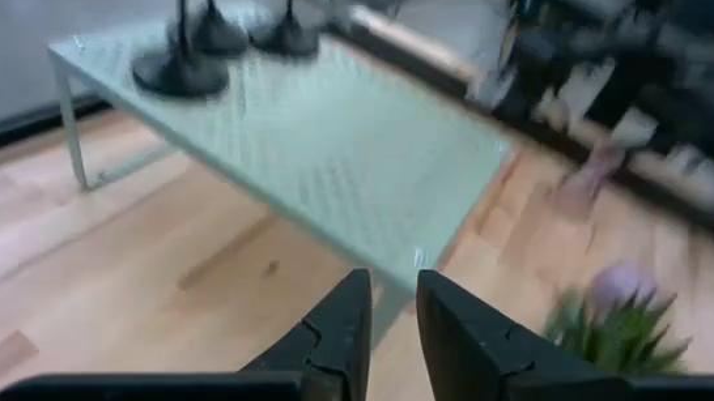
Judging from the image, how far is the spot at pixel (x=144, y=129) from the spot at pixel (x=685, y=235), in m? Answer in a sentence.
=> Measured point to point, the spot at pixel (x=144, y=129) and the spot at pixel (x=685, y=235) are 0.881 m apart.
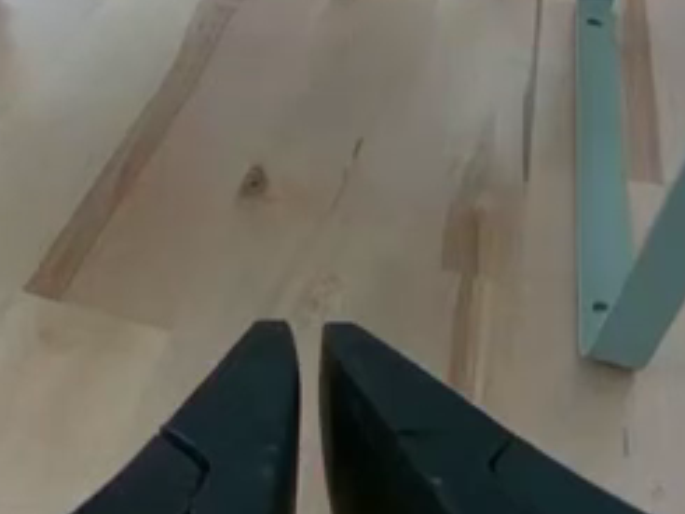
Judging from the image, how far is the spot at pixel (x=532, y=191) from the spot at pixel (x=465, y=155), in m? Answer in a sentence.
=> Measured point to point, the spot at pixel (x=532, y=191) and the spot at pixel (x=465, y=155) are 0.025 m apart.
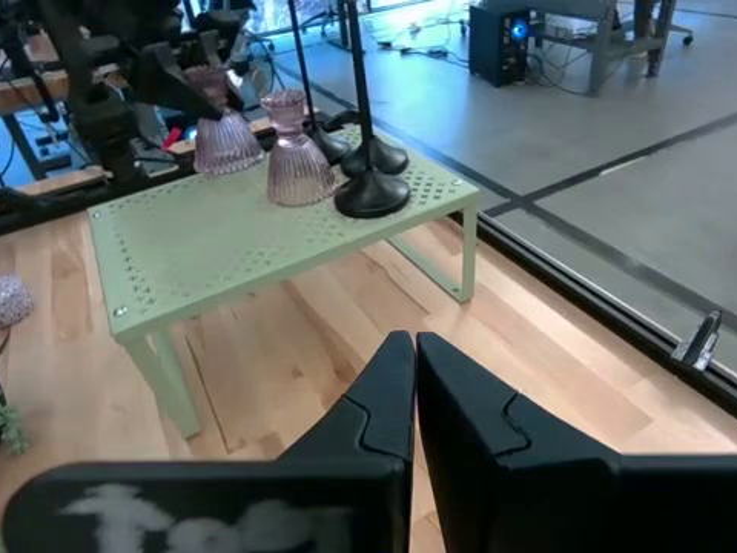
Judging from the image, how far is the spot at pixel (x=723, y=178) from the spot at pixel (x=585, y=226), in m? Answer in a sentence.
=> Measured point to point, the spot at pixel (x=723, y=178) and the spot at pixel (x=585, y=226) are 0.786 m apart.
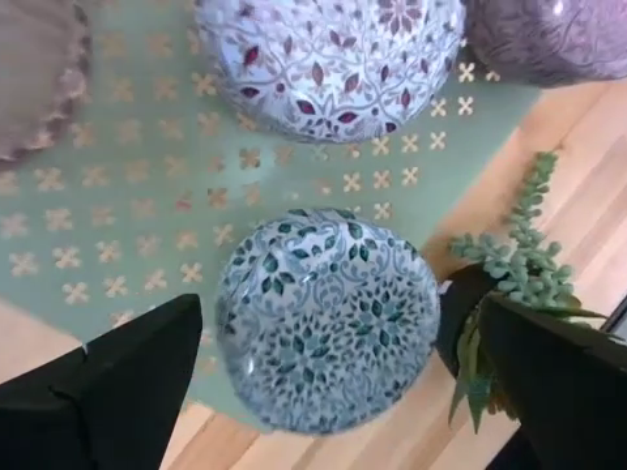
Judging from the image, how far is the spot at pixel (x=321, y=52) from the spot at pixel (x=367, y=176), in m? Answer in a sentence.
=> Measured point to point, the spot at pixel (x=321, y=52) and the spot at pixel (x=367, y=176) are 0.056 m apart.
